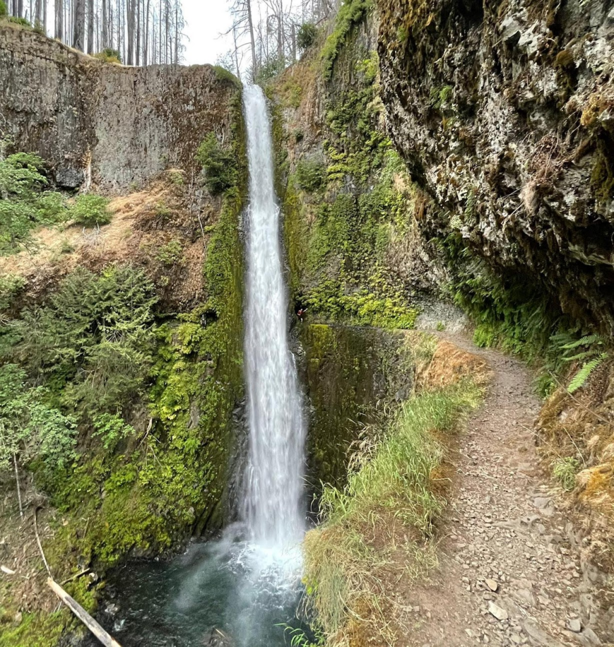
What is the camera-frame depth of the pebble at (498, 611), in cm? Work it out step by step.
Edges: (487, 606), (508, 618)
Real span across the view: about 14.9 cm
Apparent span = sqrt((508 - 487)^2 + (618 - 606)^2) = 24 px
Focal length: about 340 px
Distance from the camera = focal length * real span / apparent span = 340 * 14.9 / 24 = 211.1 cm
